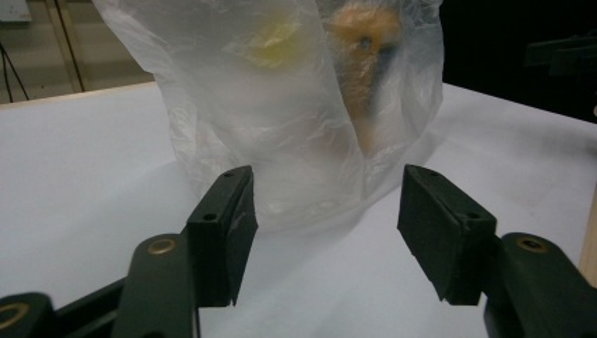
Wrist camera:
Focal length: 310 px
Q1. Give the pixel coordinates of the bag.
A1. column 282, row 106

